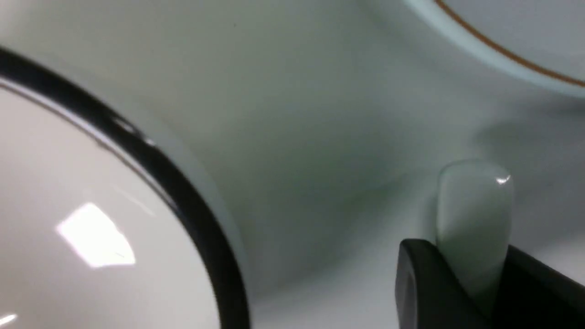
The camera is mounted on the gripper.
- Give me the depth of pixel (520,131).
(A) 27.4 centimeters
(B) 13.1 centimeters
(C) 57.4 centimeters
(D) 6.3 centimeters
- (B)
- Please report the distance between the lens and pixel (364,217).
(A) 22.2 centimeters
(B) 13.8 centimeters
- (B)
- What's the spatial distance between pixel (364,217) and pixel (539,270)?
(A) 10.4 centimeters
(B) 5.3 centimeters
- (B)
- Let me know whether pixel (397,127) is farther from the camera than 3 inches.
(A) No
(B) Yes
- (B)
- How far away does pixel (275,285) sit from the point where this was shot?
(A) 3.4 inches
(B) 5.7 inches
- (B)
